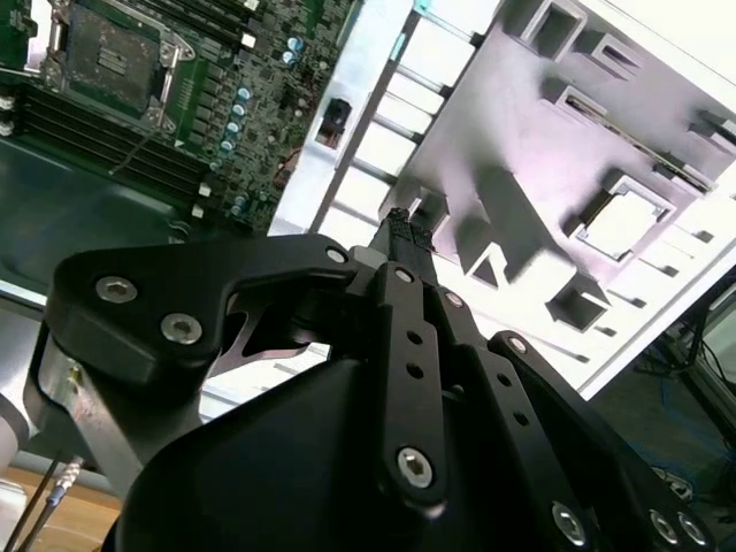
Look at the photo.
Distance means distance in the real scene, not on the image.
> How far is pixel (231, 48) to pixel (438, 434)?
Just about 31.3 centimetres.
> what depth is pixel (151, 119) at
Estimated at 33.4 centimetres.
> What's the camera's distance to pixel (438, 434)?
Estimated at 7.1 centimetres.
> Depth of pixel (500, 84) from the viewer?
It's roughly 32.8 centimetres from the lens.
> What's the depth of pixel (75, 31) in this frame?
Somewhere near 30.4 centimetres.
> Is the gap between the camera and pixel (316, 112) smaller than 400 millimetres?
Yes
